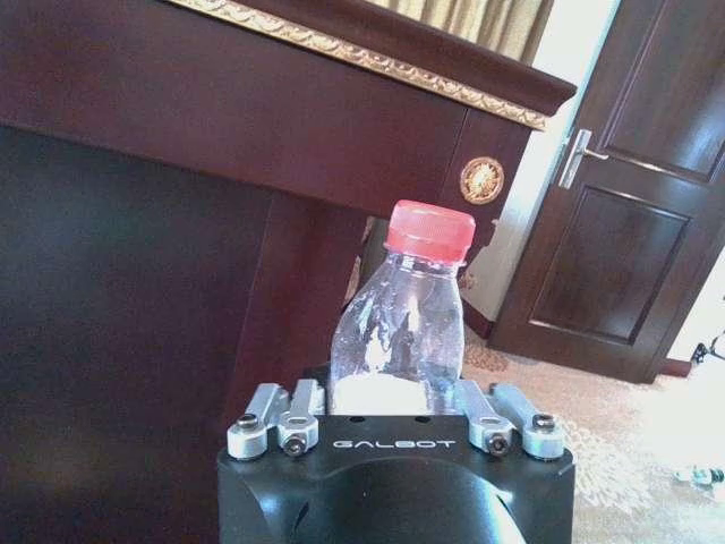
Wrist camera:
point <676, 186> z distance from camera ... 168.5 cm
